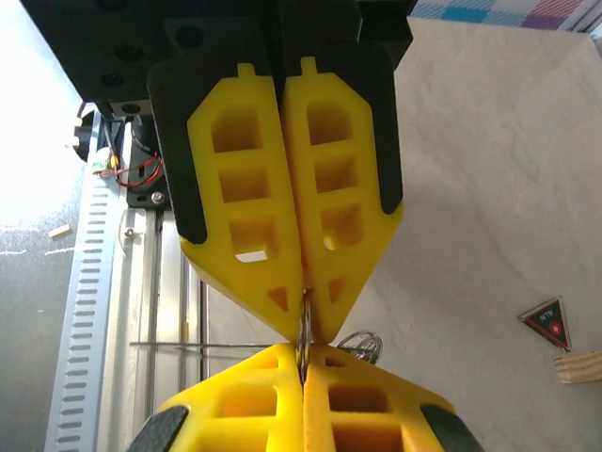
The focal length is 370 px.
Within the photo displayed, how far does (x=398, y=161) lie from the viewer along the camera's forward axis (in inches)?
3.40

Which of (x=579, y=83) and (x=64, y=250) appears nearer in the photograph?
(x=64, y=250)

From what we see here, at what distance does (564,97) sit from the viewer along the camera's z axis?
61.5cm

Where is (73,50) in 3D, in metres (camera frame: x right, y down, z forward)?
(-0.053, -0.042, 0.086)

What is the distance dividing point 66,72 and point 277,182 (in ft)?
0.207

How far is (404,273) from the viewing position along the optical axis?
0.442 metres

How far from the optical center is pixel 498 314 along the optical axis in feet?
1.447

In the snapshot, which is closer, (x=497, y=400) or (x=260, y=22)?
(x=260, y=22)

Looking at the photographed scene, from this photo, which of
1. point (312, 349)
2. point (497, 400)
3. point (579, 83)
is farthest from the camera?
point (579, 83)

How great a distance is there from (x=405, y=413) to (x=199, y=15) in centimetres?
9.0

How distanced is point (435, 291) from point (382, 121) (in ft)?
1.298

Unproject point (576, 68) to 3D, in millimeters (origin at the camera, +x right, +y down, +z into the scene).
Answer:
(496, -282, 650)

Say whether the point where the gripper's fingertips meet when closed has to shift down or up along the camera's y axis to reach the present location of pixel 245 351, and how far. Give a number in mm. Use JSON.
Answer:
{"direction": "down", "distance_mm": 92}

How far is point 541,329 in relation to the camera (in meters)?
0.436

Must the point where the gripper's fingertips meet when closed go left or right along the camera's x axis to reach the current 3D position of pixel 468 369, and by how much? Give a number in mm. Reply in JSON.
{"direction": "right", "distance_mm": 191}

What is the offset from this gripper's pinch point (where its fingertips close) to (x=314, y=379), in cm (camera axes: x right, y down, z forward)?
(0.2, -0.5, -2.1)

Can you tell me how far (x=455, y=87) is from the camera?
0.579 meters

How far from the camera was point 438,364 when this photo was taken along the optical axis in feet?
1.331

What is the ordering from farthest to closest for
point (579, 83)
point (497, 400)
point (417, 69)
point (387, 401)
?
point (579, 83)
point (417, 69)
point (497, 400)
point (387, 401)

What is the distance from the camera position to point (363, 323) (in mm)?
410

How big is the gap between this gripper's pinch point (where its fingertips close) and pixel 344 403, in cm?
2.2

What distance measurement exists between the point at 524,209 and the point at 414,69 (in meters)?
0.269

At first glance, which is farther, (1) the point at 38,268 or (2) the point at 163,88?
(1) the point at 38,268

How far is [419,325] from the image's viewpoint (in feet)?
1.377

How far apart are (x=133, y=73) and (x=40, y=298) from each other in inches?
14.09

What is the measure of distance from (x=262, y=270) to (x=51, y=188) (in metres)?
0.425

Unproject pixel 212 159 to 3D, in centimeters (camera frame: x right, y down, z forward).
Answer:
(-1.8, -1.4, 7.7)
